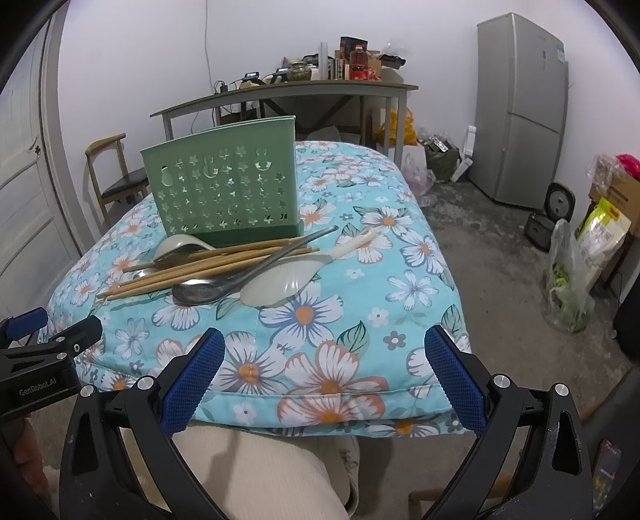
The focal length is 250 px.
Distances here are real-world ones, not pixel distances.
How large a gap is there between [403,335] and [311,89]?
0.919m

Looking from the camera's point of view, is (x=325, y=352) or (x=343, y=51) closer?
(x=325, y=352)

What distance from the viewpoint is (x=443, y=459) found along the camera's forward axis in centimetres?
44.2

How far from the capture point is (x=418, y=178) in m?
1.445

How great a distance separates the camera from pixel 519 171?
4.397 ft

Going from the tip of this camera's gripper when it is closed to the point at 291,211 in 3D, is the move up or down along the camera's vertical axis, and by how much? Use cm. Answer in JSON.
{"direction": "up", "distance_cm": 9.3}

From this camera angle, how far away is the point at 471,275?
95.9 cm

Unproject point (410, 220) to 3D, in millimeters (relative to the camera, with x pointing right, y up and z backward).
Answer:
(108, 55, -304)

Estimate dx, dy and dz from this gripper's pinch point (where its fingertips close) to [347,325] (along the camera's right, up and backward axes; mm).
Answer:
(15, -13, -62)

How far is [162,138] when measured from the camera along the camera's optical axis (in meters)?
1.380

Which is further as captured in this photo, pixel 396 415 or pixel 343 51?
pixel 343 51

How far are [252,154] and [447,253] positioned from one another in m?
1.077

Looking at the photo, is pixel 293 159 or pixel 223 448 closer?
pixel 223 448

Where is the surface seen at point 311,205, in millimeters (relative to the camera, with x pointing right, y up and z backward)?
(-23, 85, -353)

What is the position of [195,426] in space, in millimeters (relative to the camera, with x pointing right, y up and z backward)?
(-102, -126, -138)

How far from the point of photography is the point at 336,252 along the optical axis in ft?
0.842

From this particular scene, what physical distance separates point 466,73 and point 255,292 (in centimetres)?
242.7

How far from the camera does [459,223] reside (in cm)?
130.4

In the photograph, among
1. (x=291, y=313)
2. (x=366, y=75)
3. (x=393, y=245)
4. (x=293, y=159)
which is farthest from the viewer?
(x=366, y=75)

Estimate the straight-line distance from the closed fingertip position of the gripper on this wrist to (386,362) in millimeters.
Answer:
68

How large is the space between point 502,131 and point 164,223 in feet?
6.616

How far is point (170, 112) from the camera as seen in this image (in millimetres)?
817

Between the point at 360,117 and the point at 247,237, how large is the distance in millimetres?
1734

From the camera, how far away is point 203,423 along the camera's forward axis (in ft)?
0.468

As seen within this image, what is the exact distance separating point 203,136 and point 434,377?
11.67 inches

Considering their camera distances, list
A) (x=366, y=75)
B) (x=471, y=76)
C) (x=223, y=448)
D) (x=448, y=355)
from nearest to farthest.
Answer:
(x=448, y=355), (x=223, y=448), (x=366, y=75), (x=471, y=76)

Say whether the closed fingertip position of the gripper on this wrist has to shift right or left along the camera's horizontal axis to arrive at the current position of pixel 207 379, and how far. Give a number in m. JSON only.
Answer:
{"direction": "left", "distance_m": 0.050}
